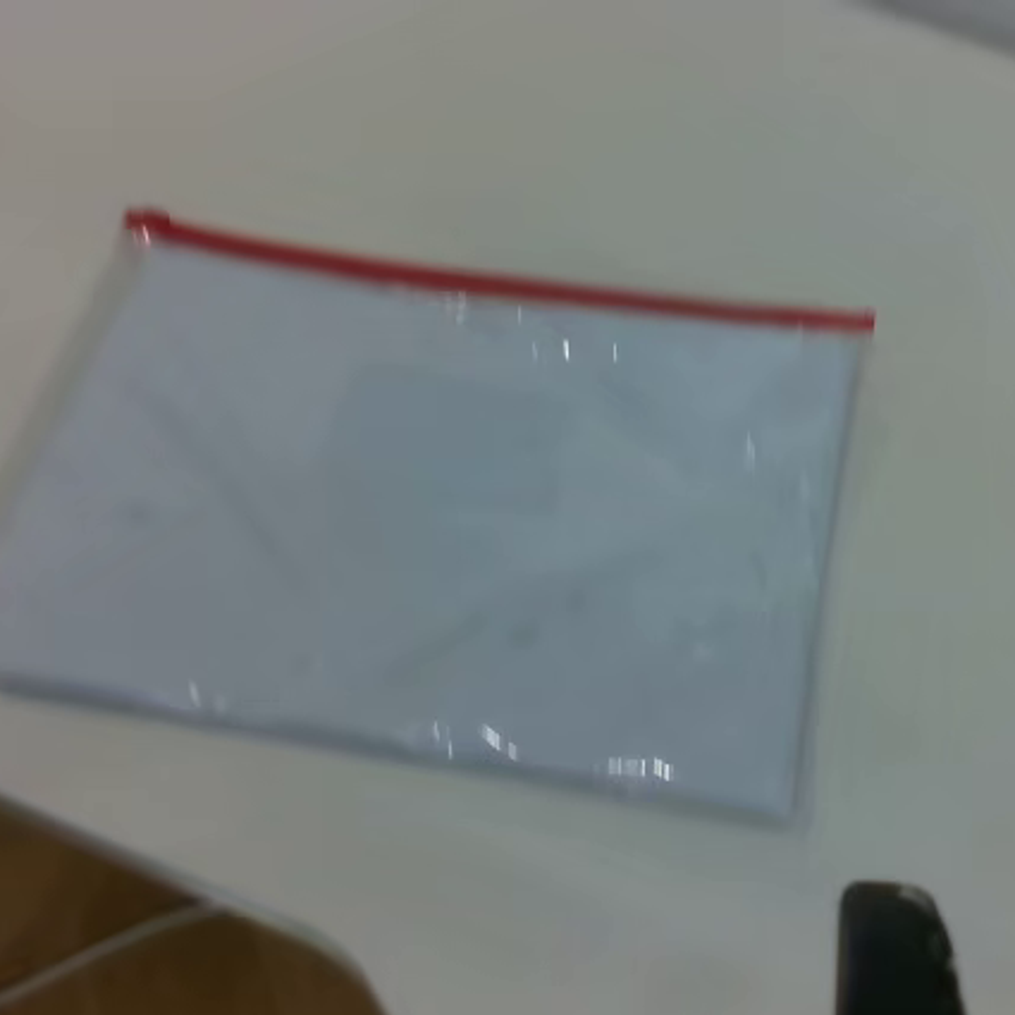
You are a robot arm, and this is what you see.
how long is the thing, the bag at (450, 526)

31.4 cm

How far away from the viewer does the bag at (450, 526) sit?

56.2 cm

